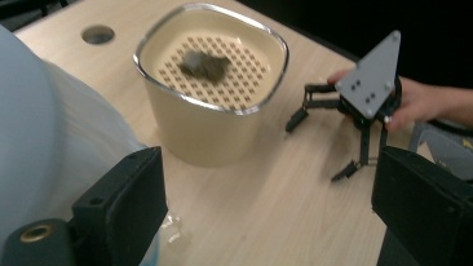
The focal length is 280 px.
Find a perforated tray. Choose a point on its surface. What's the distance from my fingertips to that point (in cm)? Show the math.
Where the fingertips would meet: at (265, 163), depth ≈ 11.4 cm
Perforated tray: at (226, 67), depth ≈ 31.2 cm
Forward = object depth − fingertip depth = 31.2 − 11.4 = 19.8 cm
Right of the fingertips ≈ -2.6 cm
Down from the fingertips ≈ -9.3 cm
Straight-line distance = √(forward² + right² + down²) = √(19.8² + (-2.6)² + (-9.3)²) = 22.0 cm
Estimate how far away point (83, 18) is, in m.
0.468
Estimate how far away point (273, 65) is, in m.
0.319
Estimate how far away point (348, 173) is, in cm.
36.1
